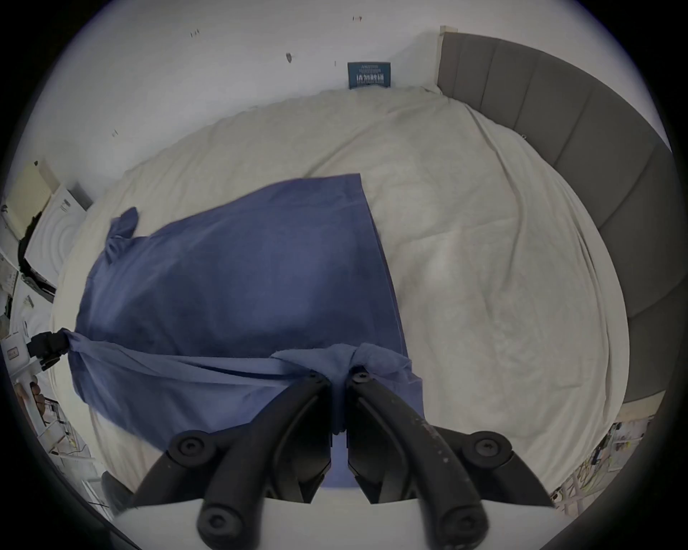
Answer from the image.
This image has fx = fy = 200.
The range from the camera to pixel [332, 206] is 223 mm.
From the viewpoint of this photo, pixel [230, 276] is 192 mm away.
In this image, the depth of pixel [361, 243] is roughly 202 mm.
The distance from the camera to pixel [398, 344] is 159 mm.
